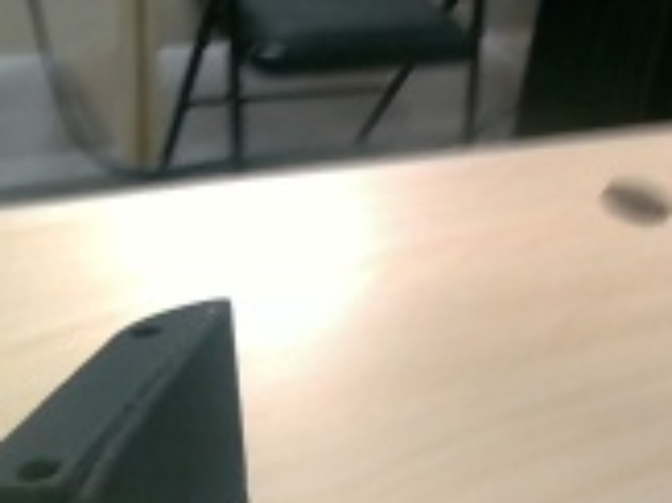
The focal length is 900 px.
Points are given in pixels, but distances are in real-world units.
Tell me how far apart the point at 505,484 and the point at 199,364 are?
1.015 ft

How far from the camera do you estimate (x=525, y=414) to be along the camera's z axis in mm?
409

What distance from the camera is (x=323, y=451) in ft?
1.244

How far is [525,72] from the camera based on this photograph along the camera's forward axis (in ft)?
5.381

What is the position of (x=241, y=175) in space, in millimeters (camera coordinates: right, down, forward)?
(-141, -117, 1440)

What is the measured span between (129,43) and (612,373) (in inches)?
52.76

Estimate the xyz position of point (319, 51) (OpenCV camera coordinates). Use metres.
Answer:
(-0.018, -0.294, 1.355)

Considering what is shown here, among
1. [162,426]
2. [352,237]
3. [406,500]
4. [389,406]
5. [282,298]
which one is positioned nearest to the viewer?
[162,426]

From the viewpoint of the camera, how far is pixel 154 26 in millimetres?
1617

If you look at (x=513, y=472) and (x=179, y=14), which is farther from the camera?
(x=179, y=14)

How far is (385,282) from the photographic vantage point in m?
0.480

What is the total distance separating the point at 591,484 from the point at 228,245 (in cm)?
22.9

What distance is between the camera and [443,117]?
2019 millimetres

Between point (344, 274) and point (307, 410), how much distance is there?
104 millimetres

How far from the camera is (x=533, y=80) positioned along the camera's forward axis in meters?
1.637

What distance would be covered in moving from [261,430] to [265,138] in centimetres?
153.3

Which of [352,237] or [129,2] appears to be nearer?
[352,237]

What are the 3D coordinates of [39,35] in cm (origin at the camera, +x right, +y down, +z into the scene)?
(-46.5, -34.4, 152.8)

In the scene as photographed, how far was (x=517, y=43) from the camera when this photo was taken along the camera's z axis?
196.0 centimetres

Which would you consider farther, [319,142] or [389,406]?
[319,142]

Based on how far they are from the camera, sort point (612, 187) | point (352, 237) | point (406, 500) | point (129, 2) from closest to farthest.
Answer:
point (406, 500)
point (352, 237)
point (612, 187)
point (129, 2)

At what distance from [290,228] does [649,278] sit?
0.699 feet

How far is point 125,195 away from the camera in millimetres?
521
